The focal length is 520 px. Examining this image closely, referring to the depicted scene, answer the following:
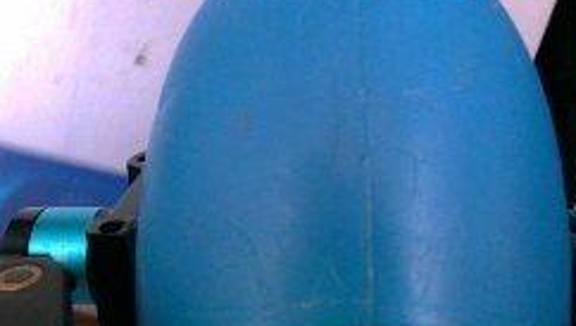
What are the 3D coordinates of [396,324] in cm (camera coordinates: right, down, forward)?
(1.3, 2.0, 6.4)

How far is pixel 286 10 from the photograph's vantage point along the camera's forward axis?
0.078 m

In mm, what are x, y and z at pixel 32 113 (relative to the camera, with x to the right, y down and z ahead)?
(-176, -34, 351)

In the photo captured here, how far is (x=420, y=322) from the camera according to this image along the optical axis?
0.064 metres

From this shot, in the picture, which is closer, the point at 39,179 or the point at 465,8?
the point at 465,8

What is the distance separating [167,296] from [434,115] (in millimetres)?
44

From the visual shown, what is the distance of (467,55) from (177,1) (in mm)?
291

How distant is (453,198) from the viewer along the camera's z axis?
6.9 cm

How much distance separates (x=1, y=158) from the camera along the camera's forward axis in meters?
0.333

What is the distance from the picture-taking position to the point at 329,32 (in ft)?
0.250

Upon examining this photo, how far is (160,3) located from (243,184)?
297 mm

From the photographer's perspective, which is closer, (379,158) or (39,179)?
(379,158)

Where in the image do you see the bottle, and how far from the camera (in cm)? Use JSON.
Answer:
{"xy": [348, 186], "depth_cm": 6.9}

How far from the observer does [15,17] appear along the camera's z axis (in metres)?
0.334

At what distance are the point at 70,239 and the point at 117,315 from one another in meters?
0.016

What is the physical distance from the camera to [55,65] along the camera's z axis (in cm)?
34.3

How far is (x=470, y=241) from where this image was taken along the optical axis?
68 mm
